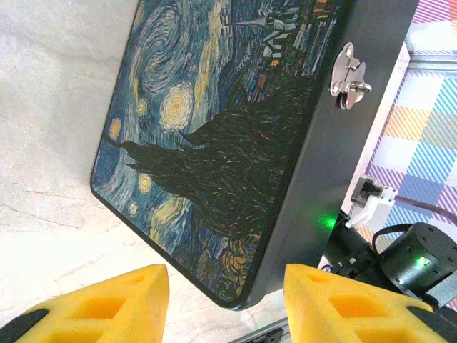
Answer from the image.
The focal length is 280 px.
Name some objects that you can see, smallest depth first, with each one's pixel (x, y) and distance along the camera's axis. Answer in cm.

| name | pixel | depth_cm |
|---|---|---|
| black painted box | [225, 145] | 14.4 |
| checkered cloth | [433, 31] | 61.7 |
| checkered cloth | [415, 153] | 73.4 |

